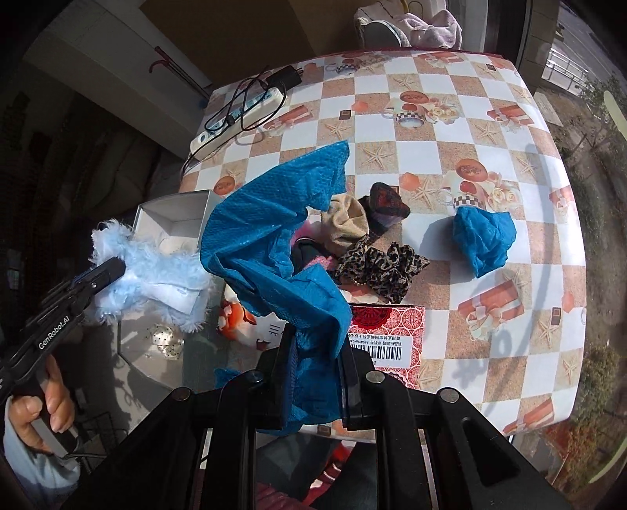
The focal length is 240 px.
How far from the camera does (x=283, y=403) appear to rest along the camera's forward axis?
0.219 ft

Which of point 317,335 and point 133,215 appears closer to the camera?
point 317,335

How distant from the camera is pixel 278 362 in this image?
0.09 meters

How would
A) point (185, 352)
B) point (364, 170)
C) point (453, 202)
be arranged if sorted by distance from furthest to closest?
point (364, 170) → point (453, 202) → point (185, 352)

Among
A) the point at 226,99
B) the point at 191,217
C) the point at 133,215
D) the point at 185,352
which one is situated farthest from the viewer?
the point at 133,215

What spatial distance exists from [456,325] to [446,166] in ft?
0.74

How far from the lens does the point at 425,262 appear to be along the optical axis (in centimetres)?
26.0

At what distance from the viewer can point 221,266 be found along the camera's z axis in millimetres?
91

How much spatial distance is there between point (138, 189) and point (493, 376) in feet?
5.82

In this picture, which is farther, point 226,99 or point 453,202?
point 226,99

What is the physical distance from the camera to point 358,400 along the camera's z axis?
0.226 ft

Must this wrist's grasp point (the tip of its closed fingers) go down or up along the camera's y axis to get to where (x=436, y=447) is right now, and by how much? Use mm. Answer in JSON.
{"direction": "down", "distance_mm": 17}

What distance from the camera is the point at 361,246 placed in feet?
0.84

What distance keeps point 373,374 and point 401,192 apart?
0.30 metres

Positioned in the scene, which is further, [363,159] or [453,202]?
[363,159]

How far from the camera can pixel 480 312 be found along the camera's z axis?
25.8 cm

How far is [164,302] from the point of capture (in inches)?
7.05

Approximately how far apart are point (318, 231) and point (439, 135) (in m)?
0.25

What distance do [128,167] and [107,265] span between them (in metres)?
1.44

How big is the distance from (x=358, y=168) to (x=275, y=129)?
19.6cm

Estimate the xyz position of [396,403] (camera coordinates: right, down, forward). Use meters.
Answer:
(0.024, 0.041, 0.061)

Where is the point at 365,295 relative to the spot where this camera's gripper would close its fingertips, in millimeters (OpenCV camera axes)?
(63, -1, 181)

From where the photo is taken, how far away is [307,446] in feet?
1.32

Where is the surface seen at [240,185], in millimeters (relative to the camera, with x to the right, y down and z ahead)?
(-139, -151, 410)

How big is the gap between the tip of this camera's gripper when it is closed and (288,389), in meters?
0.06

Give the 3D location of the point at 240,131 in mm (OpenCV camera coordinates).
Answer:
(-160, -288, 435)

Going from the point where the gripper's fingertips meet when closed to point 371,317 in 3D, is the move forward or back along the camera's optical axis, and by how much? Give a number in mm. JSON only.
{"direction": "forward", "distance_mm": 29}
